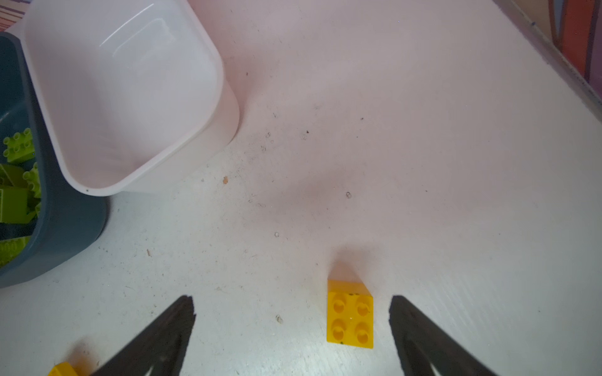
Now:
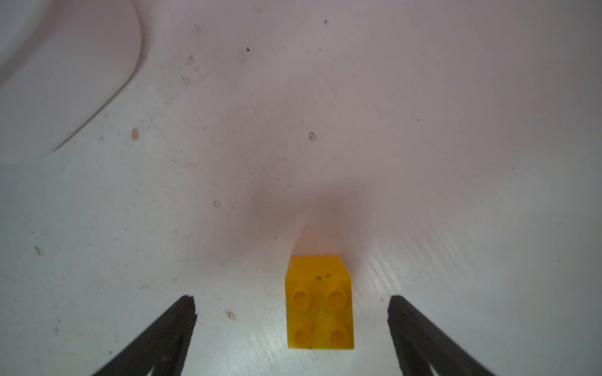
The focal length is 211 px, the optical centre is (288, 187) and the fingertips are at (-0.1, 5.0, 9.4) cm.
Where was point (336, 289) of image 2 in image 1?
[363, 304]
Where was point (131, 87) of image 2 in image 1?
[226, 149]
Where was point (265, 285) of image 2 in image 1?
[306, 299]
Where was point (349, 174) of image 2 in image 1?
[374, 224]
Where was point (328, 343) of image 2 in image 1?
[355, 341]
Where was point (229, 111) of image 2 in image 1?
[291, 171]
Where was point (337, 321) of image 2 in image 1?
[362, 326]
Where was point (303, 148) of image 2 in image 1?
[341, 202]
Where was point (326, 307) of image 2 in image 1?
[355, 315]
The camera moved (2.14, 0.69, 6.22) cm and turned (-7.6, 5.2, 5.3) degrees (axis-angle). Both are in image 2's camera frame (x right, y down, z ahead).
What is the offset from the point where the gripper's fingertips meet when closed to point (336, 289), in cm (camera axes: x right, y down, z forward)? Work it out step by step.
Match in image 1: (363, 304)
Lens distortion: small, but non-square pixels can throw off triangulation
Estimated depth ≈ 9.7 cm
Right of the camera ≈ 2.2 cm
Down from the camera ≈ 4.4 cm
Offset = (right, down, depth) - fingertips = (2.2, 4.4, 9.7) - (-0.1, 5.0, 9.4) = (2.3, -0.6, 0.3) cm
Would the fingertips close on that exact spot? maybe
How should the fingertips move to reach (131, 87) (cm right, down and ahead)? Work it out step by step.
Match in image 1: (226, 149)
Lens distortion: small
With the camera's turn undone = (226, 149) rotated by (7.6, -5.2, -5.3) degrees = (197, 125)
Parallax in x = 197 - 131 = 66 px
Pixels from centre = 197 - 288 = -91 px
Depth = (focal length · move right - pixels from centre · move ahead) / parallax = (211 · 2.14 - (-91) · 6.22) / 66 = (451.54 - (-566.02)) / 66 = 1017.56 / 66 = 15.4 cm
Right of the camera ≈ -11.4 cm
Down from the camera ≈ -6.9 cm
Offset = (right, down, depth) - fingertips = (-11.4, -6.9, 15.4) - (-0.1, 5.0, 9.4) = (-11.3, -11.9, 6.0) cm
Would the fingertips close on that exact spot? no
